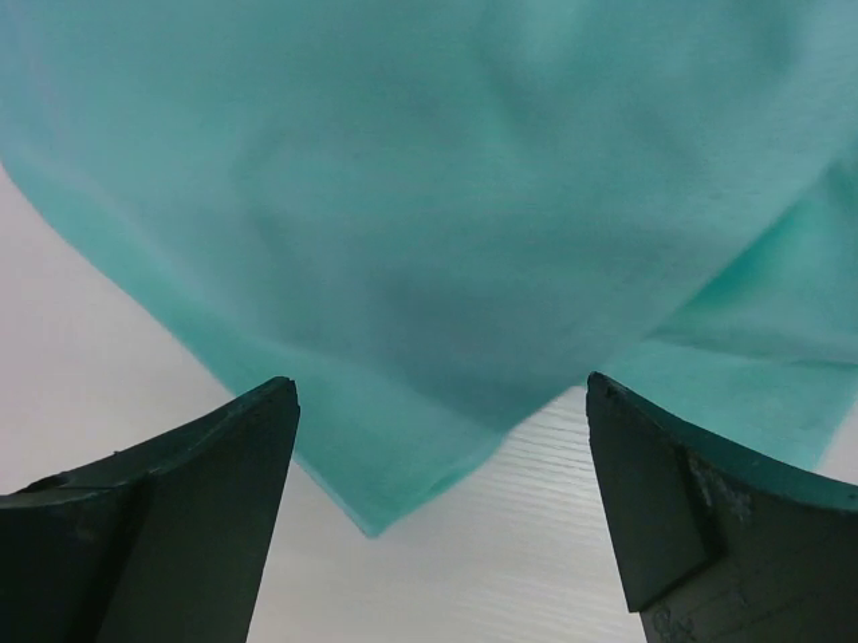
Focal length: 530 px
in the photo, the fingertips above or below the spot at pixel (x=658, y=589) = above
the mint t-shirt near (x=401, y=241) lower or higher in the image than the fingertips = higher
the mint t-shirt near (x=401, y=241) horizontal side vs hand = left
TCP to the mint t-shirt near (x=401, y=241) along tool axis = 5.3 centimetres
